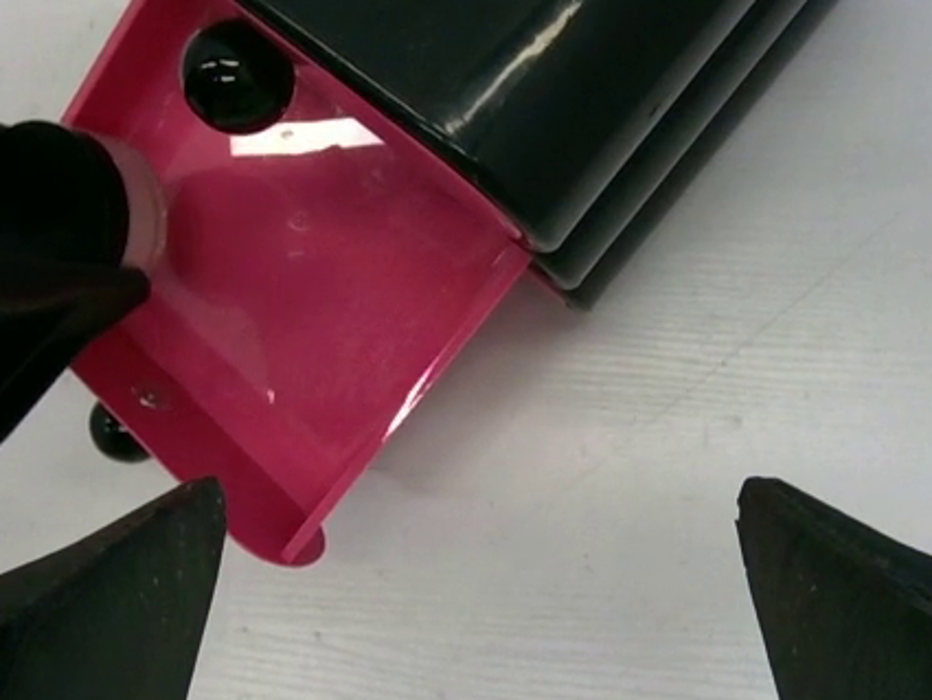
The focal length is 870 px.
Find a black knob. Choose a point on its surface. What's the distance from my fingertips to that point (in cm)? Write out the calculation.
Where the fingertips would meet: at (475, 501), depth ≈ 14.9 cm
Black knob: at (240, 80), depth ≈ 22.9 cm
Forward = object depth - fingertip depth = 22.9 - 14.9 = 8.0 cm
Right of the fingertips ≈ -6.4 cm
Down from the fingertips ≈ -9.9 cm
Distance = √(forward² + right² + down²) = √(8.0² + (-6.4)² + (-9.9)²) = 14.2 cm
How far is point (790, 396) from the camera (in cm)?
34.6
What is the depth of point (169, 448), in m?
0.310
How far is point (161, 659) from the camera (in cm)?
12.1
